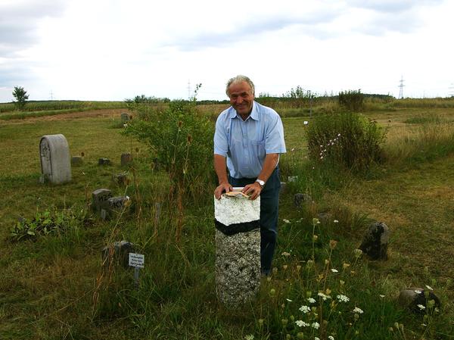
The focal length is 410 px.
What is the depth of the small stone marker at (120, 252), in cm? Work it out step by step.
Edge pixels: (101, 251), (133, 251)
Physical size parallel to the image plane ≈ 29.5 cm
Size in pixels = 133 - 101 = 32 px
Distance from the camera = focal length * physical size / size in pixels = 410 * 29.5 / 32 = 378.0 cm
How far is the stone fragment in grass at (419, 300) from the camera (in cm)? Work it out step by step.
Edge pixels: (398, 300), (439, 300)
Physical size parallel to the image plane ≈ 31.0 cm
Size in pixels = 439 - 398 = 41 px
Distance from the camera = focal length * physical size / size in pixels = 410 * 31.0 / 41 = 310.0 cm
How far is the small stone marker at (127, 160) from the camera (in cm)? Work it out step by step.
Edge pixels: (126, 152), (126, 166)
Physical size parallel to the image plane ≈ 30.7 cm
Size in pixels = 166 - 152 = 14 px
Distance from the camera = focal length * physical size / size in pixels = 410 * 30.7 / 14 = 899.1 cm
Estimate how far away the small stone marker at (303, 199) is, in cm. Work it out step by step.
Edge pixels: (293, 199), (311, 199)
Physical size parallel to the image plane ≈ 25.0 cm
Size in pixels = 311 - 293 = 18 px
Distance from the camera = focal length * physical size / size in pixels = 410 * 25.0 / 18 = 569.4 cm
